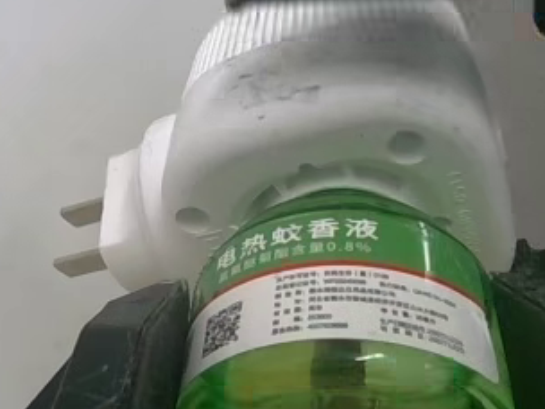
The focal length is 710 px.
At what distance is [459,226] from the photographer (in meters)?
0.104

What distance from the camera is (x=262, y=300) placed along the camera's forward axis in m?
0.077

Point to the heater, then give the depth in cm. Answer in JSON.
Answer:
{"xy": [318, 117], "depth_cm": 8.8}

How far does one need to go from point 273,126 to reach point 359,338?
3.0 centimetres

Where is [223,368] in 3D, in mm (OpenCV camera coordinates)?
(-5, 17, 74)

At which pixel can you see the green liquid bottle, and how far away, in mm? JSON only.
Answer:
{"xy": [336, 386], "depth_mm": 70}

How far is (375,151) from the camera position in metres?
0.091

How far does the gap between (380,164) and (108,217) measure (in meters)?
0.044

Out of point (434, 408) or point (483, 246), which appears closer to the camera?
point (434, 408)

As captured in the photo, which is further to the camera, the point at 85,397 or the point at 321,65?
the point at 321,65

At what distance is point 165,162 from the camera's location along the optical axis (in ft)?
0.315

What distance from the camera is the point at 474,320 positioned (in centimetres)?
7.8

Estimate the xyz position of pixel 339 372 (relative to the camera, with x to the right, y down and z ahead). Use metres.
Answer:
(0.007, 0.017, 0.070)

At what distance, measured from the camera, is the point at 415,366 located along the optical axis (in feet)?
0.230

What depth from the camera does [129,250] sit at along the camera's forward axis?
0.351ft

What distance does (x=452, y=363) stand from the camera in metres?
0.071

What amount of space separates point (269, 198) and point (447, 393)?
0.119 ft
